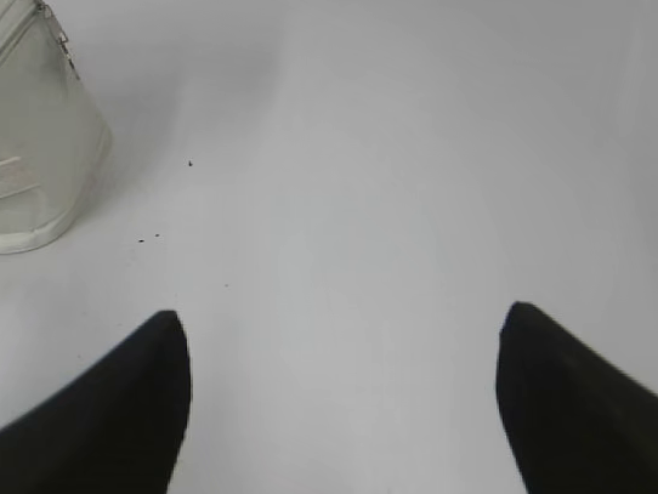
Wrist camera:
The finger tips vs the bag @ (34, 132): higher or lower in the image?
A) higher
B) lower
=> B
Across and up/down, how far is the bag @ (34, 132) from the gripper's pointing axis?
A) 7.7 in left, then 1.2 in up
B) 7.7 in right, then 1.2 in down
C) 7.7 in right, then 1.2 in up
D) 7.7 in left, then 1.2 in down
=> D
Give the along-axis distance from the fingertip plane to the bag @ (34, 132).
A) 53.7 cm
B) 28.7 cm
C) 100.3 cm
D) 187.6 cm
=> B
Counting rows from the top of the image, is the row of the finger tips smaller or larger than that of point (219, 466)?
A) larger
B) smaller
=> B
